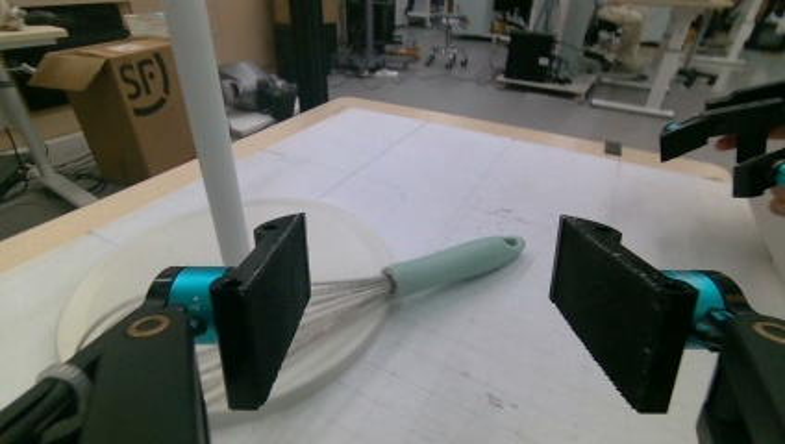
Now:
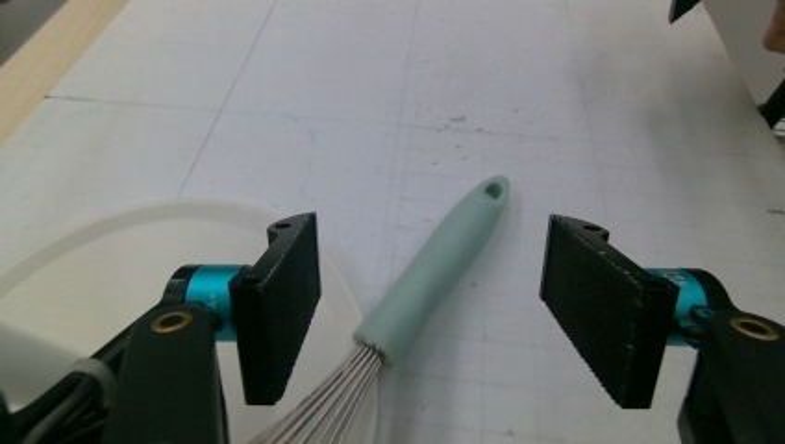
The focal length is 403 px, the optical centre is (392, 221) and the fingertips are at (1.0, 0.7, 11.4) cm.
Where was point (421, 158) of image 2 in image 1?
[470, 223]
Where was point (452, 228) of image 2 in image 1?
[471, 251]
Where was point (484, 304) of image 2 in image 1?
[478, 303]
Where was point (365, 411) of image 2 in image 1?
[365, 321]
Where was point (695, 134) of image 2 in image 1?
[704, 259]
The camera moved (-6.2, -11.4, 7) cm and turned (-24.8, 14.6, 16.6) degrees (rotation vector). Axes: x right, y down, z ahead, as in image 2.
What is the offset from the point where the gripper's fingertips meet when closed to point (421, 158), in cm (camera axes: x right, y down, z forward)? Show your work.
In image 1: (470, 223)
Lens distortion: small
Without the rotation = (470, 223) rotated by (24.8, -14.6, -16.6) degrees = (339, 31)
Parallax in y = 31 - 158 = -127 px
Pixels from centre = 31 - 221 = -190 px
Depth = (focal length * move down - pixels from centre * move ahead) / parallax = (403 * (-11.4) - (-190) * 7) / (-127) = (-4594.2 - (-1330)) / (-127) = -3264.2 / (-127) = 25.7 cm
Right of the camera = (x - centre x) * depth / focal length = (421 - 392) * 25.7 / 403 = 1.8 cm
Down from the camera = (y - centre y) * depth / focal length = (158 - 221) * 25.7 / 403 = -4.0 cm
From the fingertips = (right, down, depth) - fingertips = (1.8, -4.0, 25.7) - (1.0, 0.7, 11.4) = (0.8, -4.7, 14.3) cm
Between the fingers? no
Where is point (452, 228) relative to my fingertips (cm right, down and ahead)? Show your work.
In image 1: (471, 251)
Lens distortion: small
Without the rotation = (471, 251) rotated by (24.8, -14.6, -16.6) degrees = (348, 62)
Parallax in y = 62 - 228 = -166 px
Pixels from centre = 62 - 221 = -159 px
Depth = (focal length * move down - pixels from centre * move ahead) / parallax = (403 * (-11.4) - (-159) * 7) / (-166) = (-4594.2 - (-1113)) / (-166) = -3481.2 / (-166) = 21.0 cm
Right of the camera = (x - centre x) * depth / focal length = (452 - 392) * 21.0 / 403 = 3.1 cm
Down from the camera = (y - centre y) * depth / focal length = (228 - 221) * 21.0 / 403 = 0.4 cm
From the fingertips = (right, down, depth) - fingertips = (3.1, 0.4, 21.0) - (1.0, 0.7, 11.4) = (2.1, -0.3, 9.6) cm
Between the fingers? no
